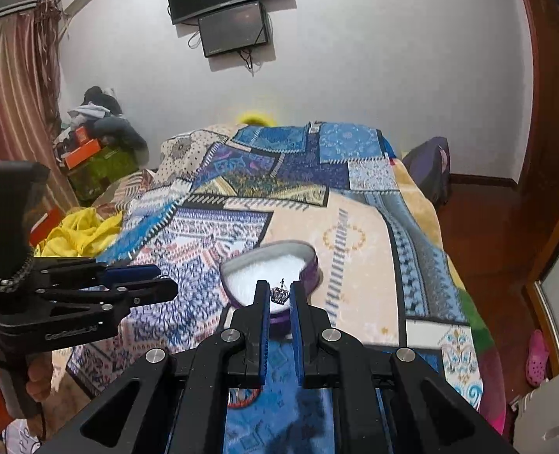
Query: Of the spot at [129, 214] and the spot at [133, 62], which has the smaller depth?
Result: The spot at [129, 214].
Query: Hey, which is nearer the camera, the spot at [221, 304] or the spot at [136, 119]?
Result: The spot at [221, 304].
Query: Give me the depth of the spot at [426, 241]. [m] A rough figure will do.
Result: 0.29 meters.
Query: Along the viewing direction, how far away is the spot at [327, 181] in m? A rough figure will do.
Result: 0.61 meters.
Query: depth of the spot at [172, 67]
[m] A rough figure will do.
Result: 1.23 meters.
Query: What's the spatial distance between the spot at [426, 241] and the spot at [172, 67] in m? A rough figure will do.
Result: 1.70 meters.
